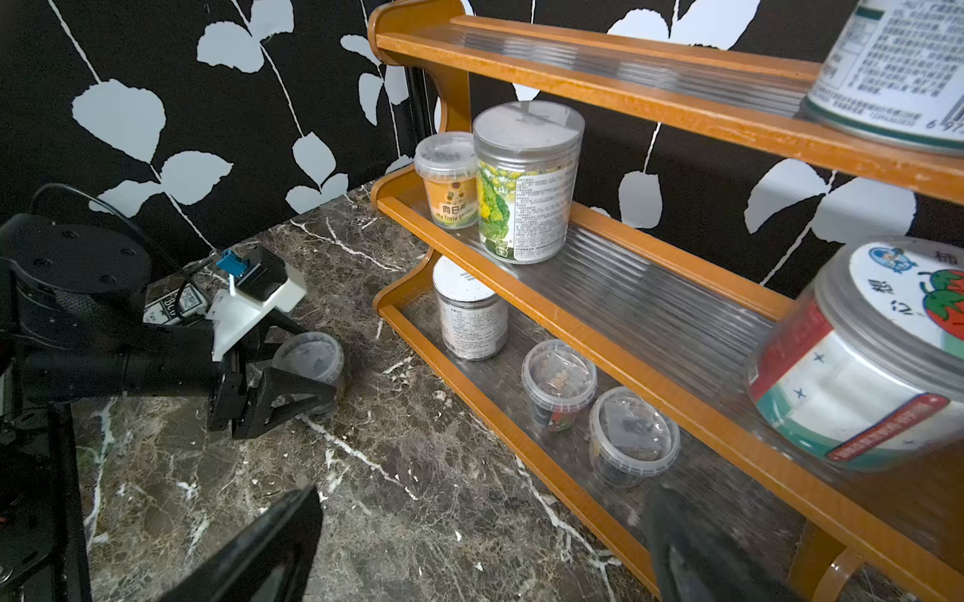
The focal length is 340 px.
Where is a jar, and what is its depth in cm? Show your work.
Pixel: (527, 134)
Edges: (477, 182), (574, 182)
Apparent size = 574 − 477 = 97 px
Physical size ≈ 7.7 cm
Distance = focal length × physical size / apparent size = 340 × 7.7 / 97 = 27.0 cm
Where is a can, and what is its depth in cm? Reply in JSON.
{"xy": [865, 80], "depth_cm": 12.7}
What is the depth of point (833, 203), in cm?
37.0
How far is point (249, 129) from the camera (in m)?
0.594
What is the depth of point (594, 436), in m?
0.282
